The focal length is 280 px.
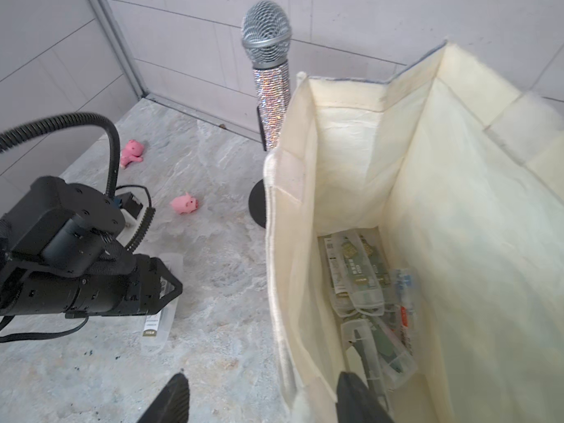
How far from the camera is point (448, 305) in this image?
0.329 m

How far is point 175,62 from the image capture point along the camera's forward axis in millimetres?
637

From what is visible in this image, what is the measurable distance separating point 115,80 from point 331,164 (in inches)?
26.51

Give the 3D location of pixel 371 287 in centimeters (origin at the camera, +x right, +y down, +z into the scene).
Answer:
(12.5, 10.2, 39.5)

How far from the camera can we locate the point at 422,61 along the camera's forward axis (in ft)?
0.821

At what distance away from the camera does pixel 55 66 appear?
58.9cm

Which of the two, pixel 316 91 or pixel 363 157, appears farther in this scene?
pixel 363 157

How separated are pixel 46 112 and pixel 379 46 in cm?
69.3

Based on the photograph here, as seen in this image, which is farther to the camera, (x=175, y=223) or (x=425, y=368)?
(x=175, y=223)

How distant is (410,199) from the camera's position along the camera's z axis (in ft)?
1.150

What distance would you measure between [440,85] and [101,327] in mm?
556

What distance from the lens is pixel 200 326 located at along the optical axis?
0.429m

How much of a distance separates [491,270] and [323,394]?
0.694 ft

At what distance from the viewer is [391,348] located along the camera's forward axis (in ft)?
1.196

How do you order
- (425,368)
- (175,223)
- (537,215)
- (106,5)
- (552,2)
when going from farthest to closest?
(106,5), (175,223), (425,368), (552,2), (537,215)

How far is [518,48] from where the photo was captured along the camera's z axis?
34.5cm

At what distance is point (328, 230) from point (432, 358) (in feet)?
0.703

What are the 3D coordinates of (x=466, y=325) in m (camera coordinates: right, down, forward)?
(0.197, 0.114, 0.304)

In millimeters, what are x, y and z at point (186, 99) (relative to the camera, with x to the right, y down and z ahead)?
(-248, -267, 711)

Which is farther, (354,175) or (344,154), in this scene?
(354,175)

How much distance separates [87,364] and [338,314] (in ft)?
1.305

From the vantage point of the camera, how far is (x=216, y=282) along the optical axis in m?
0.466

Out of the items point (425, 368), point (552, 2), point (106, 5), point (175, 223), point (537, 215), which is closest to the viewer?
point (537, 215)
